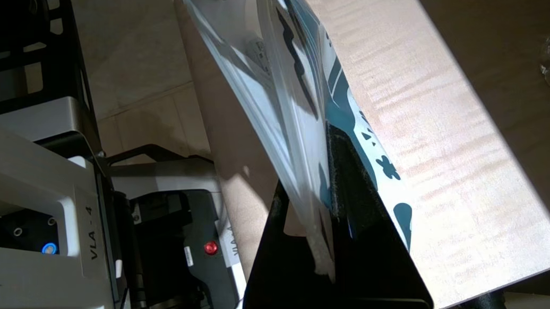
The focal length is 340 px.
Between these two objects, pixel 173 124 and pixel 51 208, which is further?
pixel 173 124

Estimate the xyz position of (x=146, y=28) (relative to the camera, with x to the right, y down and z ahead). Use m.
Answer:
(-0.489, -0.482, 1.311)

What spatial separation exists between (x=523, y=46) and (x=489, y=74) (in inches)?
1.65

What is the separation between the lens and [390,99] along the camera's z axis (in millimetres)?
260

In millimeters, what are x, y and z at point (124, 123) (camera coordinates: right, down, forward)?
(-509, -107, 1183)

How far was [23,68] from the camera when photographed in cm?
48.4

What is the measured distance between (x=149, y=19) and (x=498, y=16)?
51.67 inches

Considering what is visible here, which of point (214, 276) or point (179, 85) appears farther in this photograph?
point (179, 85)

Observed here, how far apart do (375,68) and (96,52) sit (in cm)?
131.9

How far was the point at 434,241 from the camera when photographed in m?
0.223

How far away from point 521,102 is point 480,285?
14.0cm

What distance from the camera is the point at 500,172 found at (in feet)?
0.764

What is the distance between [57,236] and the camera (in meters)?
0.416

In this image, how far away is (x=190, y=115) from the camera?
3.804ft

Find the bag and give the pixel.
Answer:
(289,75)

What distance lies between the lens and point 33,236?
0.414 metres

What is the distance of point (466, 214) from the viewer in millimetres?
226

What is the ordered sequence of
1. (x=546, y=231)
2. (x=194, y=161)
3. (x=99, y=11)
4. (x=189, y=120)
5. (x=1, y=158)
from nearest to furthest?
(x=546, y=231) → (x=1, y=158) → (x=194, y=161) → (x=189, y=120) → (x=99, y=11)
